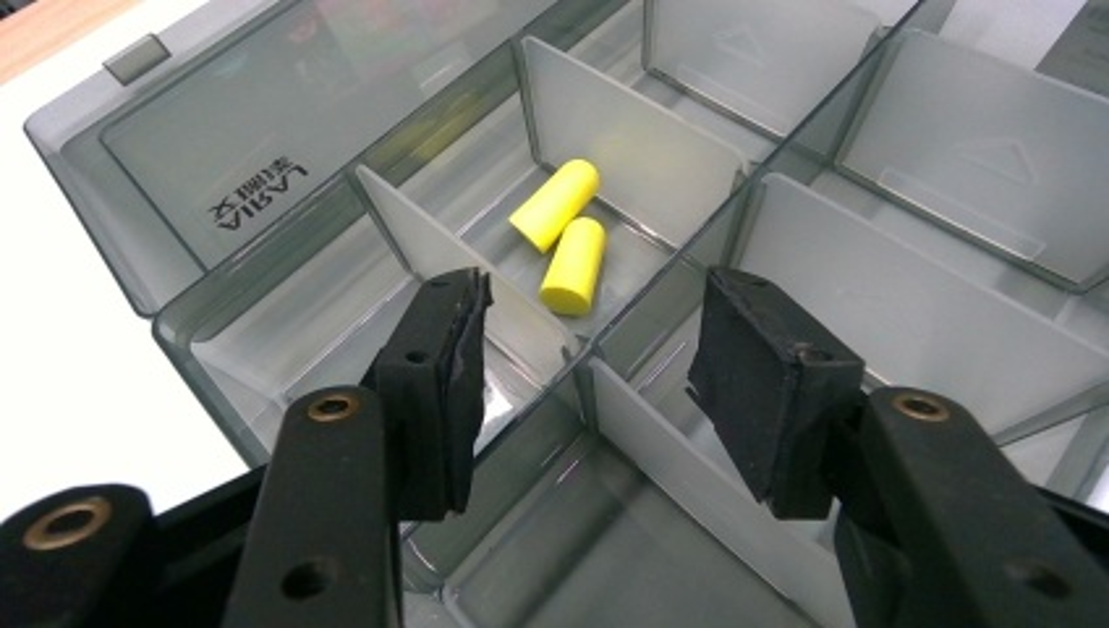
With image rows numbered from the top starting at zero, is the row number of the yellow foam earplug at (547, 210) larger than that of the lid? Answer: yes
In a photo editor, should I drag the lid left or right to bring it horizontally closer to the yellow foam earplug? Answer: right
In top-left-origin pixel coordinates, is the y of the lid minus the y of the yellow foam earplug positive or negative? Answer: negative
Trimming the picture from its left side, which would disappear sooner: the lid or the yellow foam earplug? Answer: the lid
